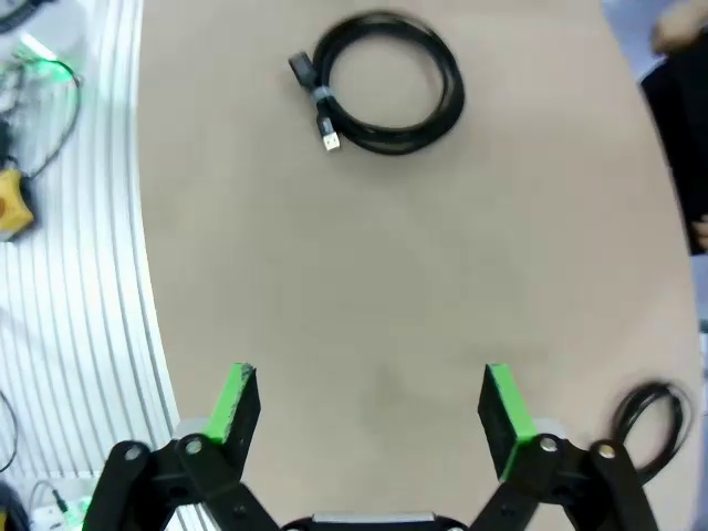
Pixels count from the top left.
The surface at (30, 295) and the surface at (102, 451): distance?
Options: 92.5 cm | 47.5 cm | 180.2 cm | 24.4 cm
24.4 cm
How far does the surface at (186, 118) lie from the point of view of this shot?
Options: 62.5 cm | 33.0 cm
33.0 cm
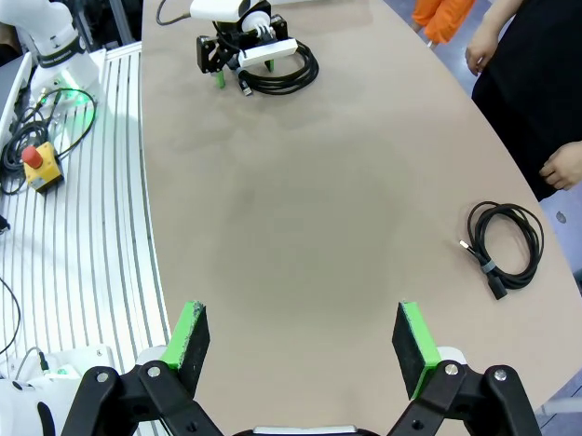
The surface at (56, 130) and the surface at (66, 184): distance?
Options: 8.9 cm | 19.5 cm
19.5 cm
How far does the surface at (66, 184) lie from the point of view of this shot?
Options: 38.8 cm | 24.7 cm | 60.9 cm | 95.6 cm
60.9 cm
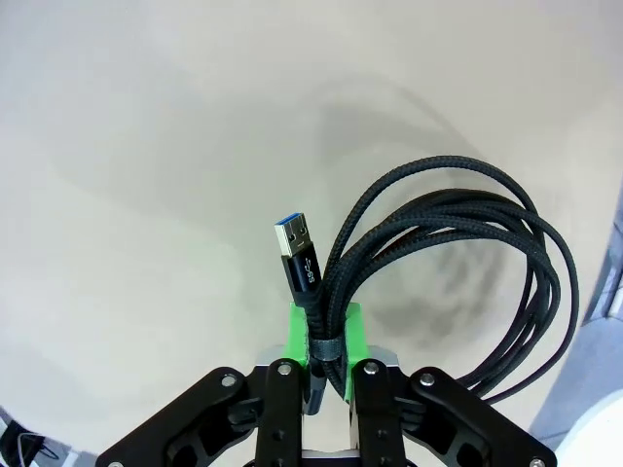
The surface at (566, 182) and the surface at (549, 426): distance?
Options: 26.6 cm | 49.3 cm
26.6 cm
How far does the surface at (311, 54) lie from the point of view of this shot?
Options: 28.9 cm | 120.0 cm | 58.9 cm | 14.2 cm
14.2 cm
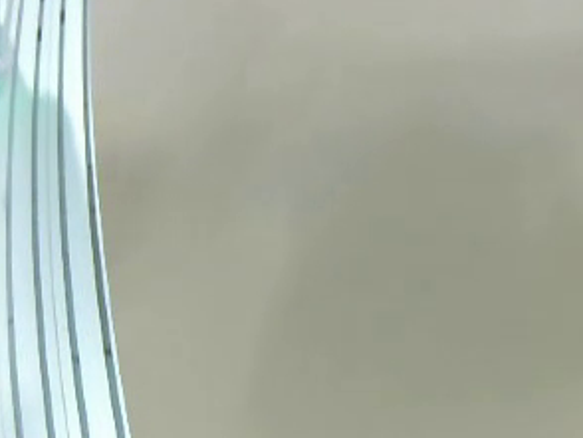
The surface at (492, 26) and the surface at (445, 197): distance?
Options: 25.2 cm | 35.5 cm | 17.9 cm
17.9 cm
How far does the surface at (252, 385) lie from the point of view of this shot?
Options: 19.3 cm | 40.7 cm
40.7 cm
